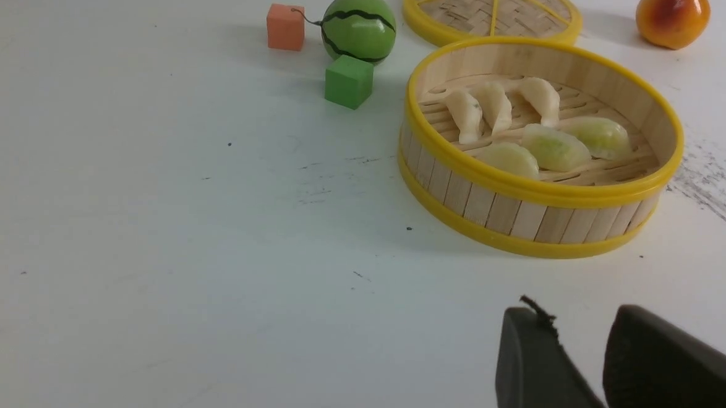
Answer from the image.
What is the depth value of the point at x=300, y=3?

700 mm

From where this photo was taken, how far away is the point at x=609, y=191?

379 mm

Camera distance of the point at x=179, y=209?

425 mm

